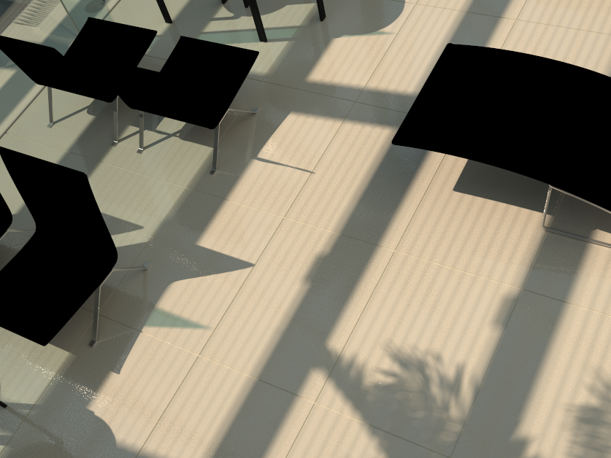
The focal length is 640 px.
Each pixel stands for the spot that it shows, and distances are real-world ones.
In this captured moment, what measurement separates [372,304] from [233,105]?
2159mm

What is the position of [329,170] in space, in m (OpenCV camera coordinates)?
(0.17, -0.40, 4.61)

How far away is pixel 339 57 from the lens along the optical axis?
5.31 m

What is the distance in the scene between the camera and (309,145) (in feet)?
15.7

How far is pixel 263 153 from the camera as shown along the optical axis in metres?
4.84

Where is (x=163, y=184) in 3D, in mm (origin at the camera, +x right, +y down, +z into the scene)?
(-1041, -315, 4849)

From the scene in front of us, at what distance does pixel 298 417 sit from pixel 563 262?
183 centimetres

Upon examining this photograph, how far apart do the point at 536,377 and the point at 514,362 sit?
0.47 feet

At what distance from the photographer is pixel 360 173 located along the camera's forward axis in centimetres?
454

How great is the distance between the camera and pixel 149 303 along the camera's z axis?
4.21 metres

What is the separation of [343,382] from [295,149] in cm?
191

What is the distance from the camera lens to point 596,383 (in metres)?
3.30

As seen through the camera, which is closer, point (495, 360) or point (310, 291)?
point (495, 360)

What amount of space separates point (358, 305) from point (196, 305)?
1.06 m

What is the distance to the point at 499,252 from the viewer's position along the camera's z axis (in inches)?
155

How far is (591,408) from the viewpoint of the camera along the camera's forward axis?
10.6 feet

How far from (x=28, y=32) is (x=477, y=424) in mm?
4676

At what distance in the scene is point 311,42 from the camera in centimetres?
549

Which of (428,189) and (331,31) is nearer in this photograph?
(428,189)

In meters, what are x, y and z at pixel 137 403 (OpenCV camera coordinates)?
(-1.02, 1.05, 3.76)

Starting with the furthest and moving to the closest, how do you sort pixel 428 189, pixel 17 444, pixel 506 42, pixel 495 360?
pixel 506 42
pixel 428 189
pixel 17 444
pixel 495 360

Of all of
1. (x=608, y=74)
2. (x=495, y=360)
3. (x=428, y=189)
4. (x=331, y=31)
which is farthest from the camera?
(x=331, y=31)

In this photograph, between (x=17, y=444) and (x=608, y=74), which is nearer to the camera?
(x=17, y=444)
